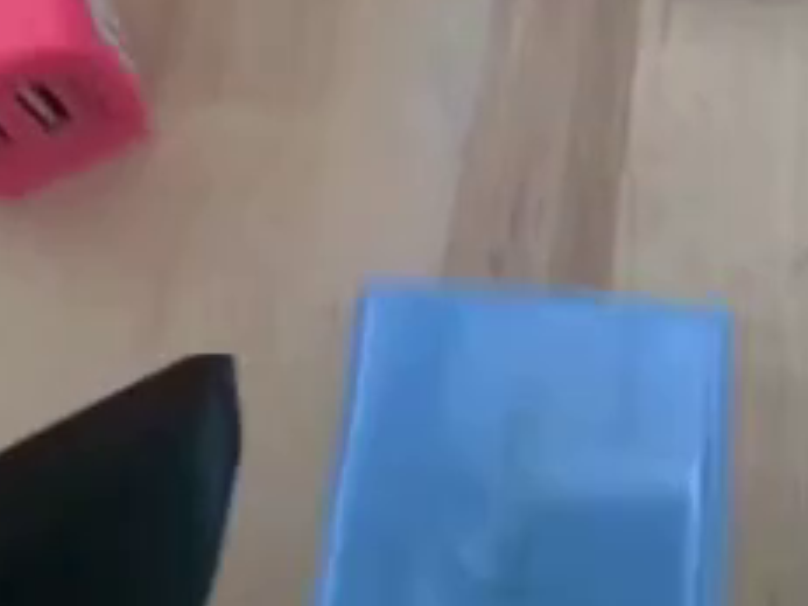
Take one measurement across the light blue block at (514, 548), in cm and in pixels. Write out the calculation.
Real size ≈ 4.2 cm
Edge pixels: (329, 528), (725, 572)
Size in pixels = sqrt((725 - 329)^2 + (572 - 528)^2) = 398 px
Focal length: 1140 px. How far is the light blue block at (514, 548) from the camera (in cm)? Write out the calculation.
Depth = focal length * real size / size in pixels = 1140 * 4.2 / 398 = 12.0 cm
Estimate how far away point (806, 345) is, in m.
0.152
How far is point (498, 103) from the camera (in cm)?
16.7
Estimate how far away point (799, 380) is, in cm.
15.1
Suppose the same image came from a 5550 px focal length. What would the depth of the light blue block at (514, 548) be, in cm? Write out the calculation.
Depth = focal length * real size / size in pixels = 5550 * 4.2 / 398 = 58.6 cm
